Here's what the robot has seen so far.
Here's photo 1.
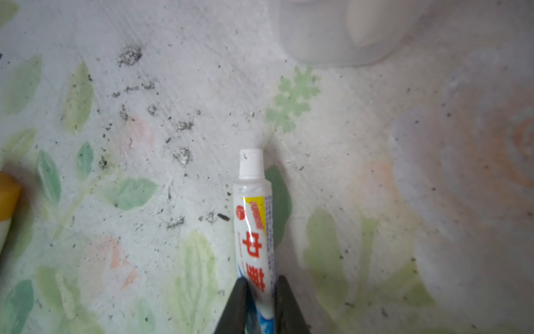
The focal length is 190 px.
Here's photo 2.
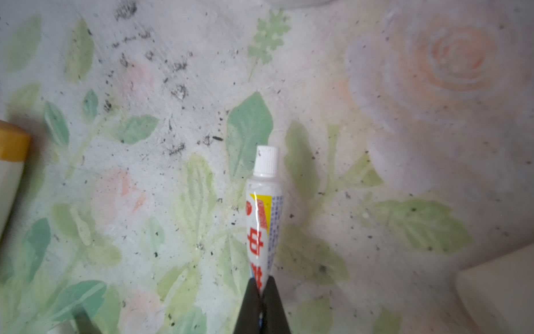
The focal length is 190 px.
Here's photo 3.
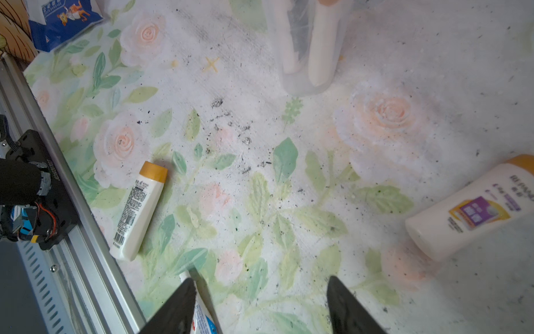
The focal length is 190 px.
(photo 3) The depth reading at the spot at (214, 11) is 302 millimeters.
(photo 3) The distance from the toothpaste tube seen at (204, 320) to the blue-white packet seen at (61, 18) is 499 millimeters.
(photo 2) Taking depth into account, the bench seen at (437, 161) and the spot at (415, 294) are 71 millimeters apart.
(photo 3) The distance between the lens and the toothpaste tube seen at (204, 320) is 208 millimeters.
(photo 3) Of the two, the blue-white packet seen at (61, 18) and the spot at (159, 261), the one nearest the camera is the spot at (159, 261).
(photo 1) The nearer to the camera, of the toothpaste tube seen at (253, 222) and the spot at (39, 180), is the toothpaste tube seen at (253, 222).
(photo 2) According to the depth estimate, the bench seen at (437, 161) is 112 millimeters from the camera.
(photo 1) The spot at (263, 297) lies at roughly 82 millimeters from the camera.
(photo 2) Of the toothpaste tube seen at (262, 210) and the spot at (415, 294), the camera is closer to the toothpaste tube seen at (262, 210).
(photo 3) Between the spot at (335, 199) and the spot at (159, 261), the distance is 234 millimeters.
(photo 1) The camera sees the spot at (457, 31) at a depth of 95 millimeters.
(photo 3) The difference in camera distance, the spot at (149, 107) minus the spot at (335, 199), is 74 millimeters.
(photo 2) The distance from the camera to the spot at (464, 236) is 109 millimeters.
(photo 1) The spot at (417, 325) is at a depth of 88 millimeters.
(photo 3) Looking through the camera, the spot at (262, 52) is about 271 millimeters away.
